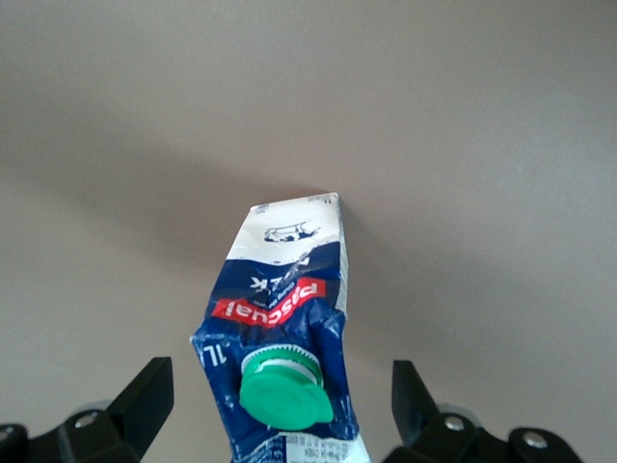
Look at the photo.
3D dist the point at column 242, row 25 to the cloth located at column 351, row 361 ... Not visible
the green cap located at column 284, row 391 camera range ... 130 mm
